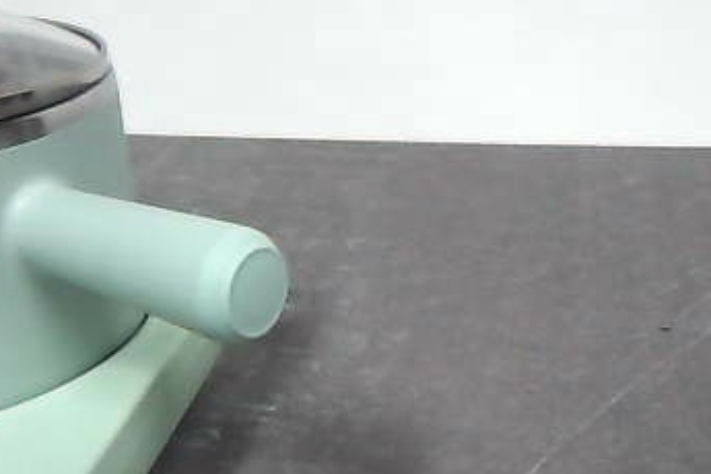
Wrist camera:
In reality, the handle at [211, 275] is 2.7 centimetres wide.
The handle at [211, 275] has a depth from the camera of 24.0 centimetres.
